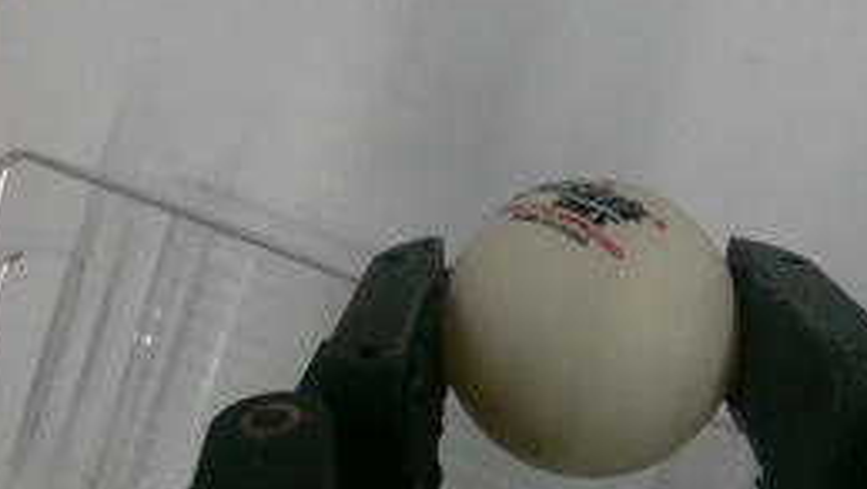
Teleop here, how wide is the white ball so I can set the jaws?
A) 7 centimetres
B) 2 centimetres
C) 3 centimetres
C) 3 centimetres
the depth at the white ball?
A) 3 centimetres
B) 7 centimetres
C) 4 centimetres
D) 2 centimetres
B) 7 centimetres
